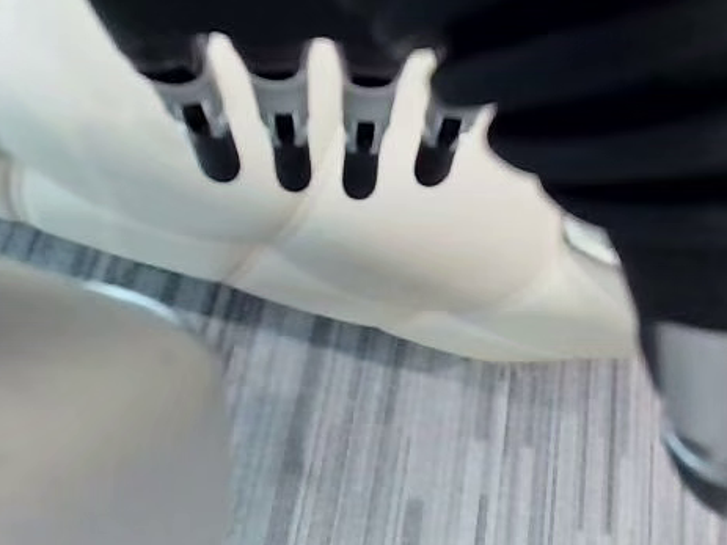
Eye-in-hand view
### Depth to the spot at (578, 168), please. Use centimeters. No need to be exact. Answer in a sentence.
The photo places the spot at (578, 168) at a depth of 7 centimetres.

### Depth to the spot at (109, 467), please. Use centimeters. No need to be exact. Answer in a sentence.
The photo places the spot at (109, 467) at a depth of 18 centimetres.

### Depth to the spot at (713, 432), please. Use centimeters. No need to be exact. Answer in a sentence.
The photo places the spot at (713, 432) at a depth of 14 centimetres.

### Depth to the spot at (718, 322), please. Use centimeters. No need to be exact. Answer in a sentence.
The photo places the spot at (718, 322) at a depth of 10 centimetres.

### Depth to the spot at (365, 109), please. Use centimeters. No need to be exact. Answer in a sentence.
The photo places the spot at (365, 109) at a depth of 14 centimetres.

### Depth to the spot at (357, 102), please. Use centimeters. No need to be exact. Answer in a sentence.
The photo places the spot at (357, 102) at a depth of 13 centimetres.

